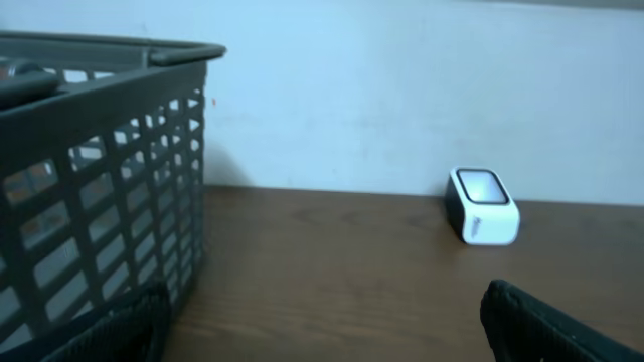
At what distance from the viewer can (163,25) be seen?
53.8cm

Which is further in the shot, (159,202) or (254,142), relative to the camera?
(254,142)

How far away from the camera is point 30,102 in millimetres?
126

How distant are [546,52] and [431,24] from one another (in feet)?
0.675

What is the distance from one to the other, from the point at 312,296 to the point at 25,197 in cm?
32.2

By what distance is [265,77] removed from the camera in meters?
0.571

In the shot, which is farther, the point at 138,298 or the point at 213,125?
the point at 213,125

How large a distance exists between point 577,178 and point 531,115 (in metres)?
0.181

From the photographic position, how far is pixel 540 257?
49.8cm

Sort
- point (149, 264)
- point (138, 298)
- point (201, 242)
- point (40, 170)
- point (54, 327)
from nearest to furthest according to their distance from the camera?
point (138, 298) → point (40, 170) → point (54, 327) → point (149, 264) → point (201, 242)

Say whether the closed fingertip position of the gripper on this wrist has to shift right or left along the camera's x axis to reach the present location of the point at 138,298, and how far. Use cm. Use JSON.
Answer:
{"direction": "left", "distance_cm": 4.7}

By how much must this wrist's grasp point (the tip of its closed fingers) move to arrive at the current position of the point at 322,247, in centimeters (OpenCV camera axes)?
(-0.1, 6.8, 40.2)

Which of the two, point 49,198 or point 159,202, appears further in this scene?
point 159,202

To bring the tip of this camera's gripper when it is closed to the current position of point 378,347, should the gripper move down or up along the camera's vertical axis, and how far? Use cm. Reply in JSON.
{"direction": "down", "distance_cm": 14.4}

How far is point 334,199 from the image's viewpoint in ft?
2.095

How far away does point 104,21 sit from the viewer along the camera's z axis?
541mm

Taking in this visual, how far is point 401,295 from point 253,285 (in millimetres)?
192

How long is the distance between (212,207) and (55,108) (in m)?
0.465

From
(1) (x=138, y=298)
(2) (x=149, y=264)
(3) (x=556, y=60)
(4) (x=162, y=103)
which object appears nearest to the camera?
(1) (x=138, y=298)

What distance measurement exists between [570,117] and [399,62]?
1.100 feet

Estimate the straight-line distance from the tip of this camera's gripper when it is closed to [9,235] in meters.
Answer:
0.141

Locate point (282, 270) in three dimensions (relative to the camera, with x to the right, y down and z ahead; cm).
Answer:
(-5.7, 12.3, 45.0)

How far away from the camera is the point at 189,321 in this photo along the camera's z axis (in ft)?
1.204

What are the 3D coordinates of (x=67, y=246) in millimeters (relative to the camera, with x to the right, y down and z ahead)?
(-136, 35, 172)

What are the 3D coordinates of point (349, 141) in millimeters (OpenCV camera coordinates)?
(49, -76, 619)

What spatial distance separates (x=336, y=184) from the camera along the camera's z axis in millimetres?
661

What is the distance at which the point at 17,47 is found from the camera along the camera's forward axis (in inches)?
13.80
